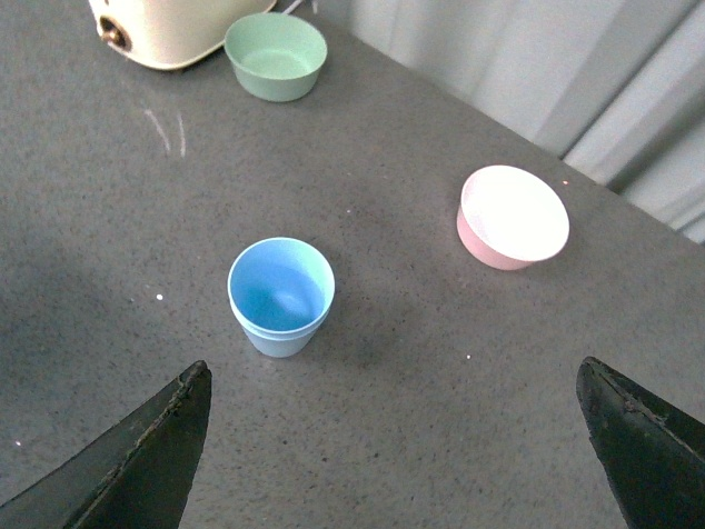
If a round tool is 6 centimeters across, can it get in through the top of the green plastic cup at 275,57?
yes
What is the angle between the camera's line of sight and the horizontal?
approximately 59°
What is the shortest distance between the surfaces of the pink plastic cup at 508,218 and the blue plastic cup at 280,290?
approximately 17 centimeters
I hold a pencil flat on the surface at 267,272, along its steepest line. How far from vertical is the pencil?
approximately 9°
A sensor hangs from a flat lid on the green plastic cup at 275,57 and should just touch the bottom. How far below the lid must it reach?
approximately 4 centimeters
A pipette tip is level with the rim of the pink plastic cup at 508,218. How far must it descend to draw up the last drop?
approximately 4 centimeters
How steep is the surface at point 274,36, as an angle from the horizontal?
approximately 48°
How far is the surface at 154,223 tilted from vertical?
approximately 90°
